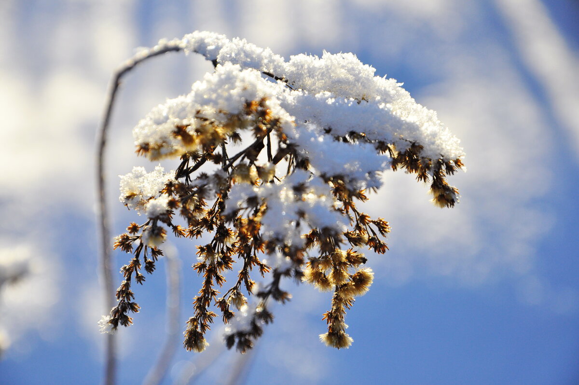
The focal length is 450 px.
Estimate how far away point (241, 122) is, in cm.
9.6
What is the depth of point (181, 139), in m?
0.10
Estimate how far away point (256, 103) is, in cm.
9.7
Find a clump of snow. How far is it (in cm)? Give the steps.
Location: (340, 93)
Edge pixels: (190, 34), (458, 142)
Size in the image = √((458 − 190)² + (142 − 34)²) = 289 px
Actual size ≈ 8.0 cm
Distance from the camera = focal length × actual size / size in the image = 450 × 8.0 / 289 = 12.5 cm
